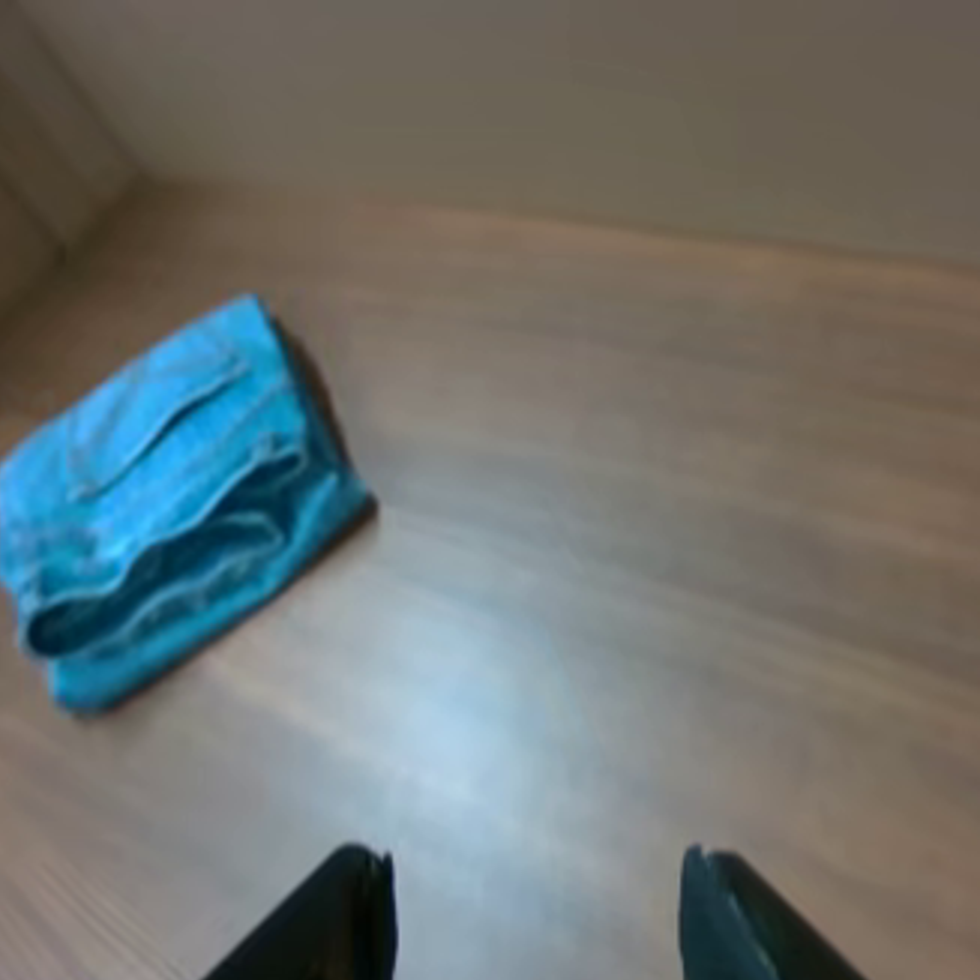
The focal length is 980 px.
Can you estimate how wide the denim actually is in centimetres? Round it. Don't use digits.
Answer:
twenty centimetres
